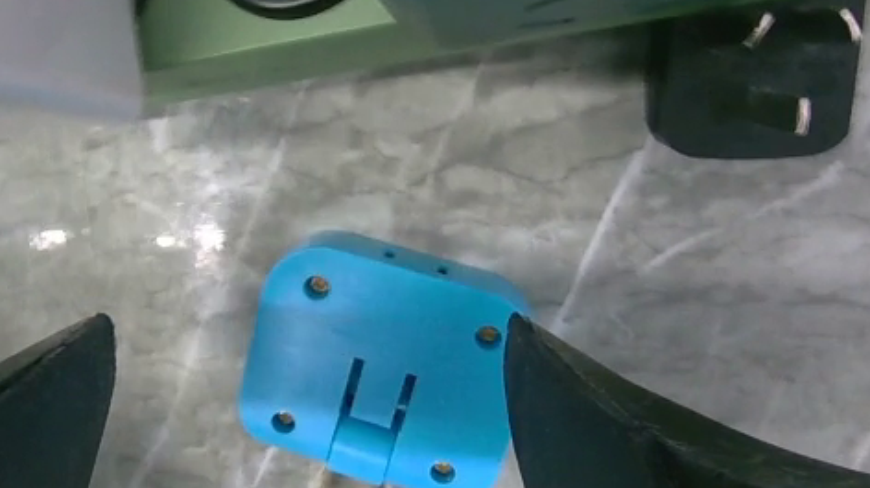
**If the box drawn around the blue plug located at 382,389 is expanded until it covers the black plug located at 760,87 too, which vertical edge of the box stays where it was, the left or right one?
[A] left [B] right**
[A]

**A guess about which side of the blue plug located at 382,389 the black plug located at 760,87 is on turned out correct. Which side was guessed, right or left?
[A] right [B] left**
[A]

